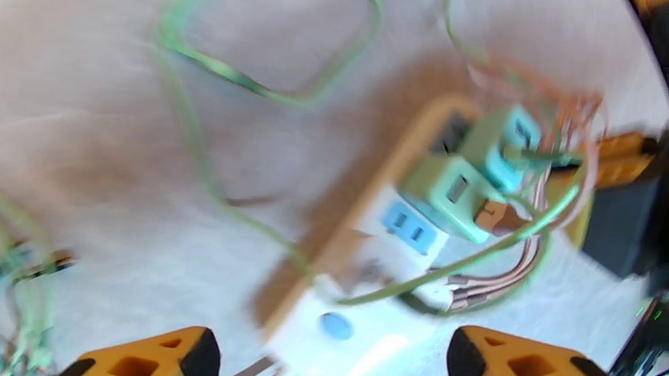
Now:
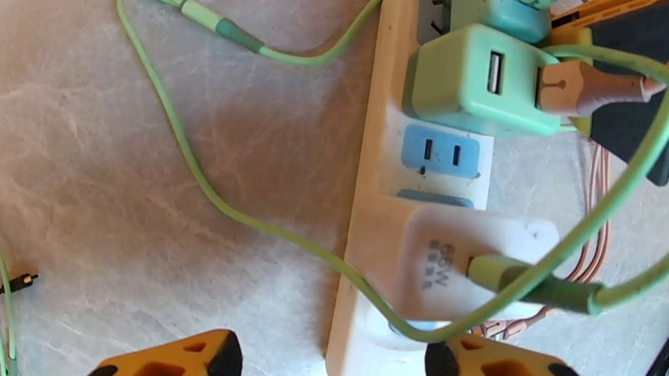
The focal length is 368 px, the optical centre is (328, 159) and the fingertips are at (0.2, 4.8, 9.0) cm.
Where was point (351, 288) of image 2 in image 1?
[304, 287]
